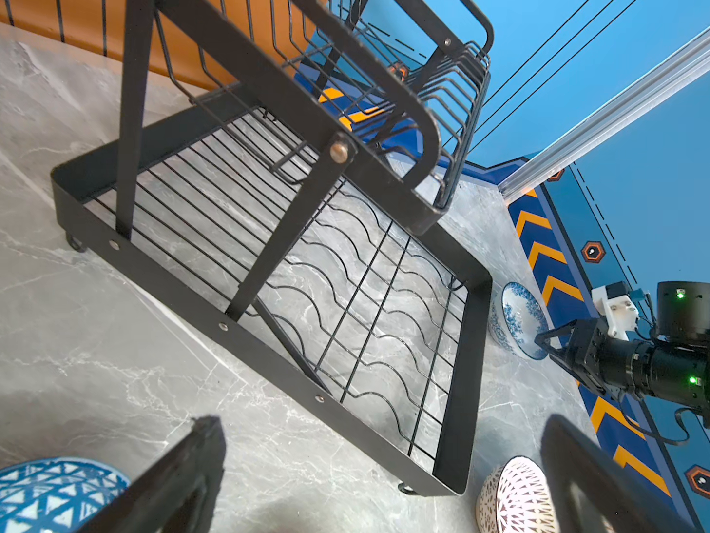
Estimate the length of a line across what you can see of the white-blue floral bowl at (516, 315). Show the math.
True span ≈ 11.5 cm
Edges: (515, 354), (525, 287)
Apparent span = √((525 − 515)² + (354 − 287)²) = 68 px
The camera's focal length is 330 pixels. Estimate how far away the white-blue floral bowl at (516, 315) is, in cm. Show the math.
Distance from the camera = focal length × true span ÷ apparent span = 330 × 11.5 ÷ 68 = 55.8 cm
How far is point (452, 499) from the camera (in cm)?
37.9
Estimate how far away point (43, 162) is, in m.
0.29
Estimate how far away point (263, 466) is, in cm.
28.6
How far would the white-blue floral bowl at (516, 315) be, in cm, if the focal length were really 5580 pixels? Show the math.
Distance from the camera = focal length × true span ÷ apparent span = 5580 × 11.5 ÷ 68 = 943.7 cm
